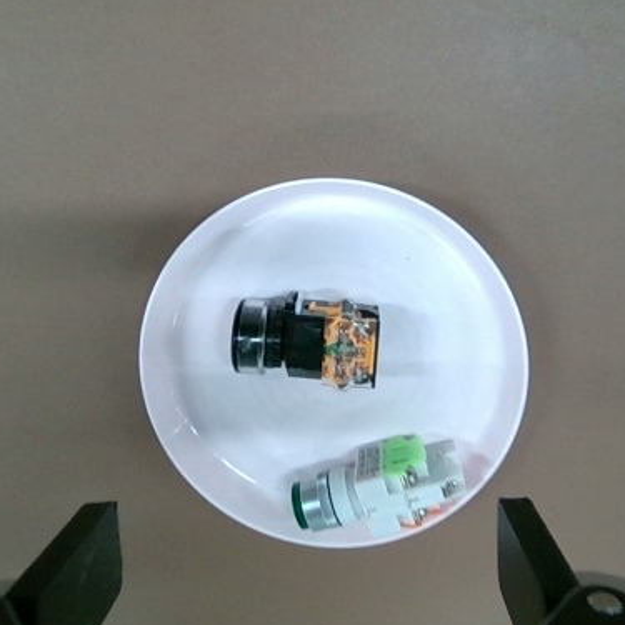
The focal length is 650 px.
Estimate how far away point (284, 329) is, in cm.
29.1
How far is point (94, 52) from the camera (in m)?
0.298
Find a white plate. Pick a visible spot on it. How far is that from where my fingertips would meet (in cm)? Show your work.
Where the fingertips would meet: at (307, 512), depth ≈ 16.4 cm
White plate: at (240, 434), depth ≈ 33.1 cm
Forward = object depth - fingertip depth = 33.1 - 16.4 = 16.7 cm
Right of the fingertips ≈ -4.5 cm
Down from the fingertips ≈ 2.1 cm
Total distance = √(forward² + right² + down²) = √(16.7² + (-4.5)² + 2.1²) = 17.4 cm
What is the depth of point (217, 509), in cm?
34.5
